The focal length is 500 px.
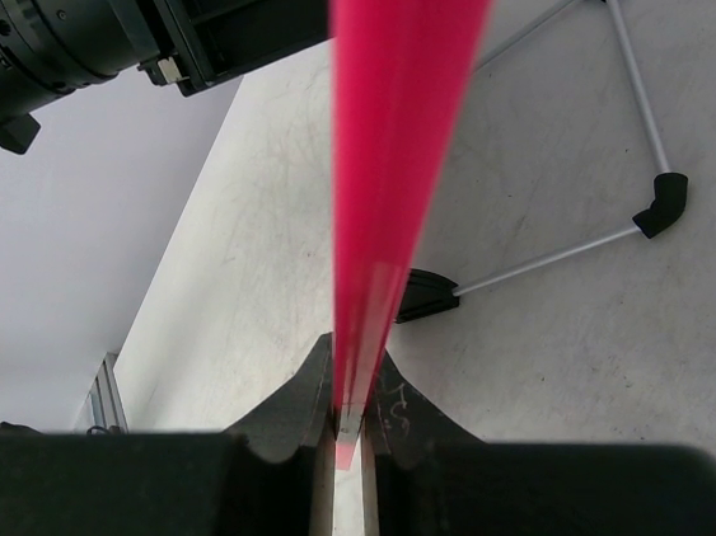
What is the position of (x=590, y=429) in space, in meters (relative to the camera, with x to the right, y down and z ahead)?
(0.087, 0.061, 0.183)

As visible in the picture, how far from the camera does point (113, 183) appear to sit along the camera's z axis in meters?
0.732

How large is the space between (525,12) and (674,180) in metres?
0.158

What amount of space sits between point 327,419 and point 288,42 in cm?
16.9

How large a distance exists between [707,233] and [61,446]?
206 millimetres

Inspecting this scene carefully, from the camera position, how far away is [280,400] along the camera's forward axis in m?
0.094

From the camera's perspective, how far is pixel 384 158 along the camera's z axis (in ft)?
0.164

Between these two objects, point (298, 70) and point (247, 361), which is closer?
point (247, 361)

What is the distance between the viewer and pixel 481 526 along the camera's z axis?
30 mm

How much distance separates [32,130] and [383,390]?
0.261 meters

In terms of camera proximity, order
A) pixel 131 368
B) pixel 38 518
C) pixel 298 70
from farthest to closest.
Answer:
1. pixel 131 368
2. pixel 298 70
3. pixel 38 518

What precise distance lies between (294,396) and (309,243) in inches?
12.14

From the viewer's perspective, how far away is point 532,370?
8.30 inches

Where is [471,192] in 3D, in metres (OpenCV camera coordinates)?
(0.063, -0.042, 0.279)

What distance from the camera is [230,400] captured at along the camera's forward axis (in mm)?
409

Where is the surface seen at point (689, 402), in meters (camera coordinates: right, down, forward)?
(0.110, 0.045, 0.163)

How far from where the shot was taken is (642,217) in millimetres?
196

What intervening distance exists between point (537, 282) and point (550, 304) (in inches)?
0.50

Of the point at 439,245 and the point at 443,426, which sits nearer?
the point at 443,426

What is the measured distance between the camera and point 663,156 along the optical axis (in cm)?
20.0

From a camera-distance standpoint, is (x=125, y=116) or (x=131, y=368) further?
(x=125, y=116)

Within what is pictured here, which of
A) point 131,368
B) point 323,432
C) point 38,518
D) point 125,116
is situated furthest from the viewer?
point 125,116

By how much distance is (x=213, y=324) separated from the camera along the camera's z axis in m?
0.496
